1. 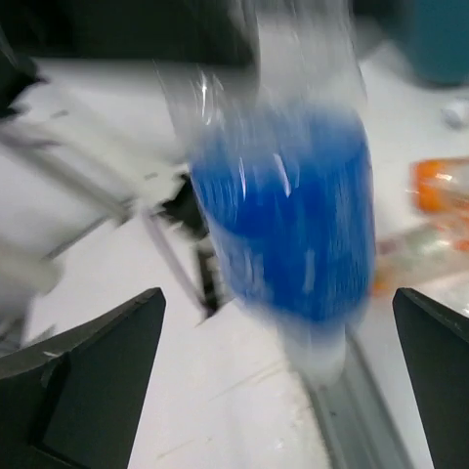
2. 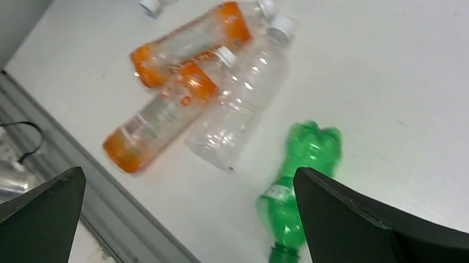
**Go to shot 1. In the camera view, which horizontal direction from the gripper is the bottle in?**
right

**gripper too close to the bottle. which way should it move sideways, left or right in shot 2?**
right

